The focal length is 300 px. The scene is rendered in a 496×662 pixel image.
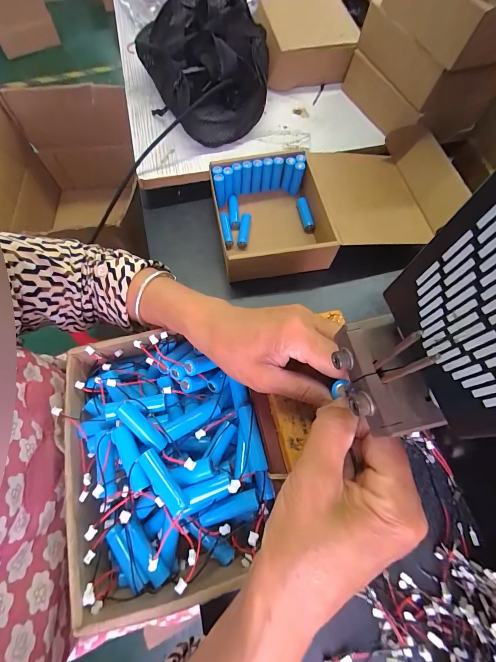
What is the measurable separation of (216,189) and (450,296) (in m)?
0.35

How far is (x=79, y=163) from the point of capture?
673 mm

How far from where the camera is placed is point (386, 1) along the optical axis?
1.362 ft

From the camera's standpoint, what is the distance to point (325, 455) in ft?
0.54

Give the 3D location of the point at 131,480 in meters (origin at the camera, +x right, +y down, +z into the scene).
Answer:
(-0.090, 0.111, 0.230)

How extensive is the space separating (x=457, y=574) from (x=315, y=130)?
547 mm

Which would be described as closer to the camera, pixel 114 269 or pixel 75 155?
pixel 114 269

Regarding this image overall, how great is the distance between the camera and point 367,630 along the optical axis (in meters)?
0.27

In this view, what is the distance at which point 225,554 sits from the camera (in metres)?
0.26

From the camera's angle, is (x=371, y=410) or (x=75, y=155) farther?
(x=75, y=155)

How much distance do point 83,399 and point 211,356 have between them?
0.15 m

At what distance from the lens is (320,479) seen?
6.25 inches

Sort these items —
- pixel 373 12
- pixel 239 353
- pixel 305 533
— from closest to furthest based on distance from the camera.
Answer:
pixel 305 533, pixel 239 353, pixel 373 12

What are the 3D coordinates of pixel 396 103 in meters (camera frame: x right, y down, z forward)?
(0.273, -0.427, 0.565)

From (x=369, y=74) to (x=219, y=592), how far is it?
0.72 m

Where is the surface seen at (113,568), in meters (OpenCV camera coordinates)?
(-0.110, 0.189, 0.250)

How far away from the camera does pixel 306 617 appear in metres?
0.15

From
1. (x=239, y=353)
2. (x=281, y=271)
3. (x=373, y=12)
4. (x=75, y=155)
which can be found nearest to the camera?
(x=239, y=353)

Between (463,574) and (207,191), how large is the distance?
0.50 m

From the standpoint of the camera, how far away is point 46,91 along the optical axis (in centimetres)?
52.5

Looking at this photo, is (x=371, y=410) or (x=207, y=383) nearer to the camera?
(x=371, y=410)

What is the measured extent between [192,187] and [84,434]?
352 mm

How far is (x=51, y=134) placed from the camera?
603 millimetres
